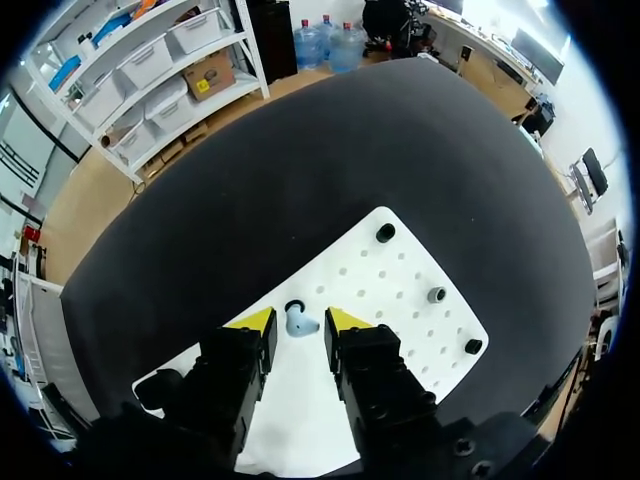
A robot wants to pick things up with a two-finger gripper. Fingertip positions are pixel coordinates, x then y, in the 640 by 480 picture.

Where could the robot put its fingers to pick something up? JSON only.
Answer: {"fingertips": [[286, 343], [321, 299]]}

